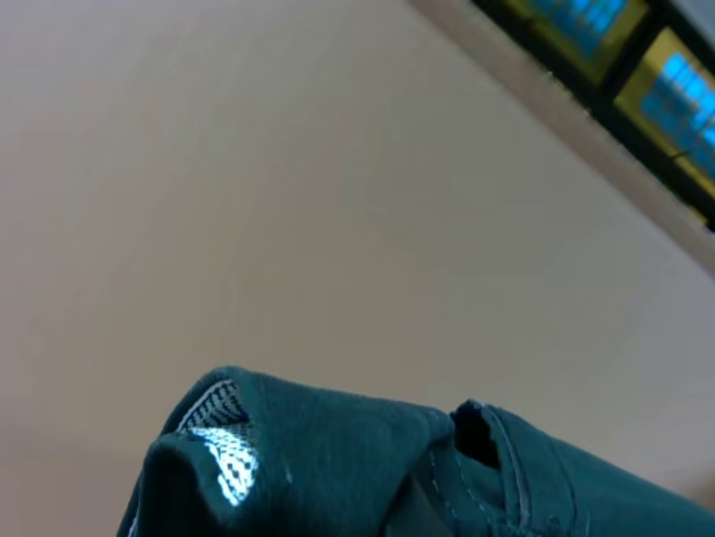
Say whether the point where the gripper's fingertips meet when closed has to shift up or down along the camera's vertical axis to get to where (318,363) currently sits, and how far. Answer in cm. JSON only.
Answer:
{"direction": "down", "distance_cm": 7.2}

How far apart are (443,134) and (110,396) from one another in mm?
440

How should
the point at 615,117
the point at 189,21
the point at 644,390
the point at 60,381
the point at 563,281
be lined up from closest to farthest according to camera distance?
1. the point at 189,21
2. the point at 60,381
3. the point at 563,281
4. the point at 644,390
5. the point at 615,117

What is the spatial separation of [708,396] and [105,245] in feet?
2.614

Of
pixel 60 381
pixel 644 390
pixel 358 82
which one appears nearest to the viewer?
pixel 358 82

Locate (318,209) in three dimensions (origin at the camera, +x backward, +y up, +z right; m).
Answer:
(-0.479, 0.058, -0.039)

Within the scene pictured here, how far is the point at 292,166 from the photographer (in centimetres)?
46.0

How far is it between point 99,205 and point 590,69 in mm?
2595

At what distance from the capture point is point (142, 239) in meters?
0.458

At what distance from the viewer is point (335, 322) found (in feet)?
1.725

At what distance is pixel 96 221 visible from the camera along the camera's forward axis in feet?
1.457

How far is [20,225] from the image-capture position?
0.434 metres

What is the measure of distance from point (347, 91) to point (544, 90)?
198 millimetres

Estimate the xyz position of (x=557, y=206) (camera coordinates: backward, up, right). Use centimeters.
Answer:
(-52.7, 6.7, 21.9)

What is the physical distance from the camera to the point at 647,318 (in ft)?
1.993

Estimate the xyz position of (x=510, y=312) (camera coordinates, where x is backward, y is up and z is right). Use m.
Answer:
(-0.564, -0.051, 0.178)

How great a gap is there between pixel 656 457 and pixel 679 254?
0.323m

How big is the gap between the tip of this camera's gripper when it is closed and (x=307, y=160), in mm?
393

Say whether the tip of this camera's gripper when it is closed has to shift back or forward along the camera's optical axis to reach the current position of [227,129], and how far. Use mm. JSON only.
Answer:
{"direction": "forward", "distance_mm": 342}

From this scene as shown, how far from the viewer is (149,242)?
0.460 metres

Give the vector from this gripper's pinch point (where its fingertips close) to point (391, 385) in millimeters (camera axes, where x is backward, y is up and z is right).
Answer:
(-475, -104, 41)

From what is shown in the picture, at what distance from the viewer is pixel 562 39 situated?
233.3 cm

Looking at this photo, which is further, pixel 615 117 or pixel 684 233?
pixel 615 117

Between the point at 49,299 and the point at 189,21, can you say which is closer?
the point at 189,21

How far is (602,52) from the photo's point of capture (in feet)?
7.857

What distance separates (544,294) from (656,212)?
15.9 centimetres

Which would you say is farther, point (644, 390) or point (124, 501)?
point (644, 390)
